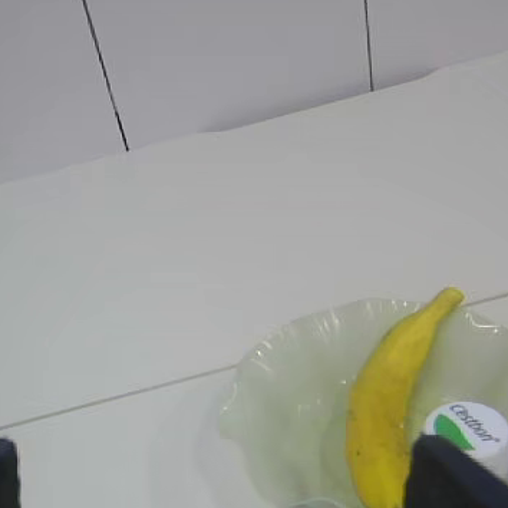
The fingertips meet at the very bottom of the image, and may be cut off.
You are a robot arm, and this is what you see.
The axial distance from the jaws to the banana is 33.1 cm.
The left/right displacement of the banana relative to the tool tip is 12.4 cm right.
